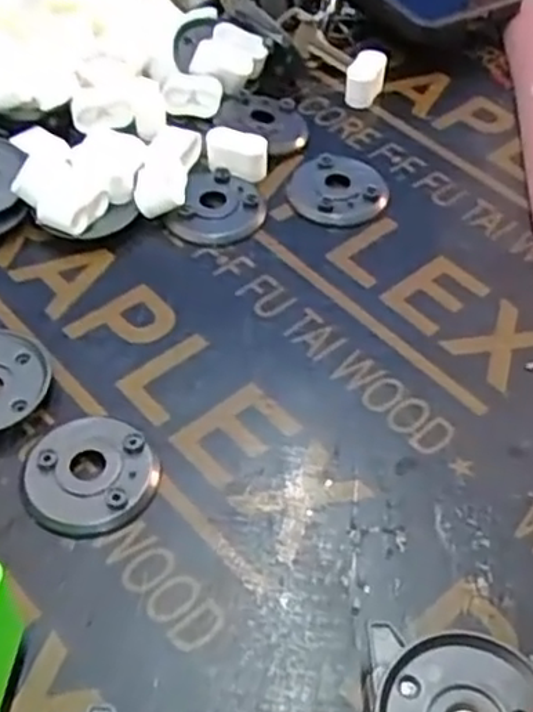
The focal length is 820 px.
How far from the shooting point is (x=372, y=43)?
420 millimetres

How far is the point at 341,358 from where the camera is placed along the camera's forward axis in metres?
0.288

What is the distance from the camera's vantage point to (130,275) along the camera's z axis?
12.33 inches

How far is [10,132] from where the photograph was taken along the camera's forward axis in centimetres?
34.9

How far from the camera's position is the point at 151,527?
0.245 m

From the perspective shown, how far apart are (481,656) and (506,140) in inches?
9.95

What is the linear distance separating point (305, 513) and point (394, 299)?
0.098 m

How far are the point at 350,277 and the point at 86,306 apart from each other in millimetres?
100

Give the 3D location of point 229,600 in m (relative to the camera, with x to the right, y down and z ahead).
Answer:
(-0.010, 0.070, 0.231)

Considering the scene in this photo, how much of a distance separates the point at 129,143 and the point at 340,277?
10.6 centimetres

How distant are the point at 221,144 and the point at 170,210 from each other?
39 millimetres

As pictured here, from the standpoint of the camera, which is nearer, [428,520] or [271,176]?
[428,520]

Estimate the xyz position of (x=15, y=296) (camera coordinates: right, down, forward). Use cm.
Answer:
(-9.3, -2.2, 30.6)

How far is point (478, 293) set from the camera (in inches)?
12.22

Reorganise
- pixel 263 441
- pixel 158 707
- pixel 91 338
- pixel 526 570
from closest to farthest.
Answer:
pixel 158 707
pixel 526 570
pixel 263 441
pixel 91 338

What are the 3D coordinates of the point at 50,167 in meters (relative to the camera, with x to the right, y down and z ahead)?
(-0.086, -0.075, 0.330)

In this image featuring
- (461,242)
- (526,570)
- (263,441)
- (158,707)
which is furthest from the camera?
(461,242)

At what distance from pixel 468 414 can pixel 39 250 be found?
17.6 centimetres

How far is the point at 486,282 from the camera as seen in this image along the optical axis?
0.314 m

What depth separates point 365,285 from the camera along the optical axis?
1.030 feet

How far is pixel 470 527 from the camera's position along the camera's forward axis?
24.7 cm

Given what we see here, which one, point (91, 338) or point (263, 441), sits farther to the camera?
point (91, 338)
